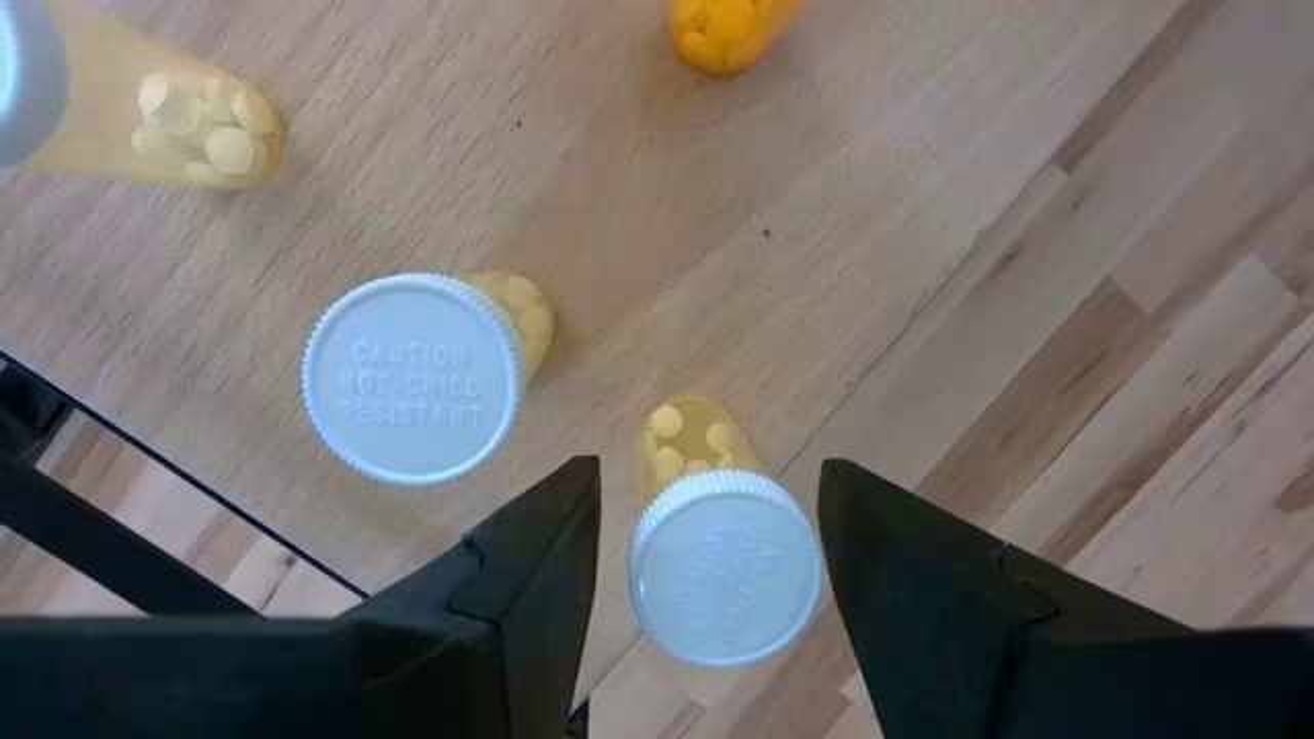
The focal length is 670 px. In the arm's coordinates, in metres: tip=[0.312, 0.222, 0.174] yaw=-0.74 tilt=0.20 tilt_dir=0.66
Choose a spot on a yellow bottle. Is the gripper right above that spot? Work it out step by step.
Yellow bottle: pixel (707, 538)
Going straight down, the gripper lands at: (722, 491)
Gap right in the image ≈ -0.005 m
Gap up in the image ≈ 0.002 m
Image right, in the arm's axes = (cos(yaw), sin(yaw)) = (cos(-0.74), sin(-0.74)) = (0.738, -0.674)
Image up, in the arm's axes = (-sin(yaw), cos(yaw)) = (0.674, 0.738)
Move = gap right · image right + gap up · image up = -0.005 · (0.738, -0.674) + 0.002 · (0.674, 0.738) = (-0.002, 0.005) m
New position = tip + move = (0.312, 0.222) + (-0.002, 0.005) = (0.310, 0.227) m
Length of the move = √((-0.002)² + 0.005²) = 0.005 m
Lined up (within 0.02 m)? 0.005 < 0.02, so yes
